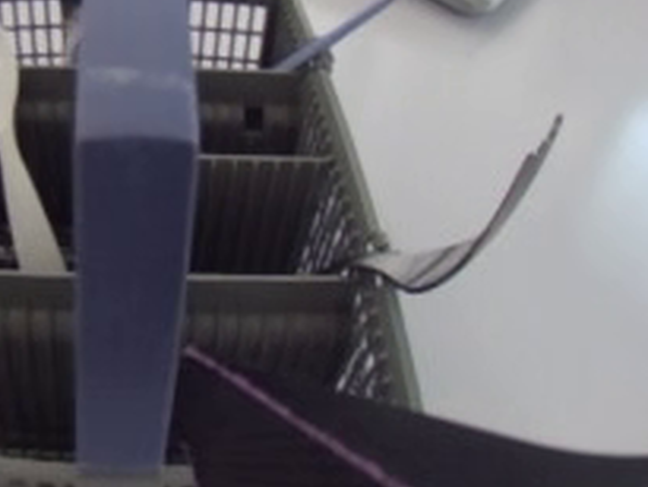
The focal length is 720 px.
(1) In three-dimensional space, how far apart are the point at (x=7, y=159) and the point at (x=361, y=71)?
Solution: 295 mm or so.
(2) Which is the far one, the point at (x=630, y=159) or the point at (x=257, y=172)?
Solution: The point at (x=630, y=159) is further.
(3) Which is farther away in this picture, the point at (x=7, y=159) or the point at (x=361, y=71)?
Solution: The point at (x=361, y=71) is deeper.
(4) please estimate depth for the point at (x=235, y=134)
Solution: About 290 mm from the camera.
